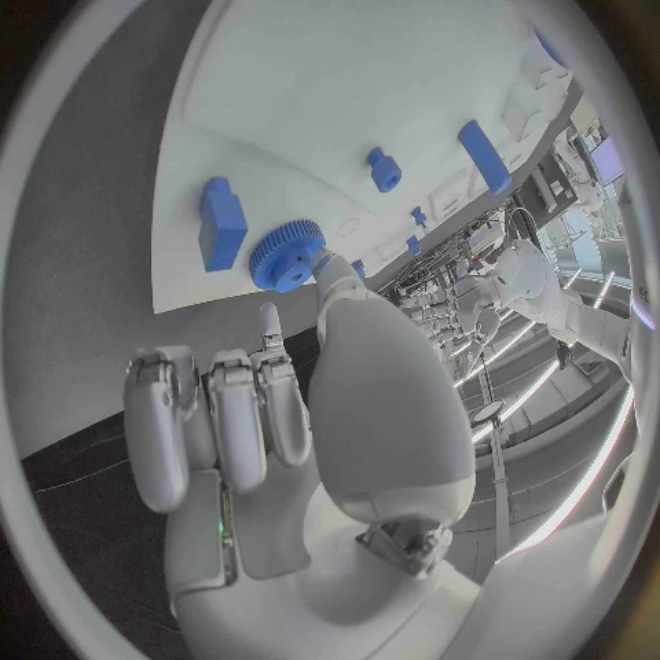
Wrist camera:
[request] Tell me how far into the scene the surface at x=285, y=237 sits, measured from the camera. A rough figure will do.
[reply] 11 centimetres
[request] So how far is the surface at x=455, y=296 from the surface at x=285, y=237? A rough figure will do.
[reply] 35 centimetres
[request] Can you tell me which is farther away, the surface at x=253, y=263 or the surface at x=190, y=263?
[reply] the surface at x=253, y=263
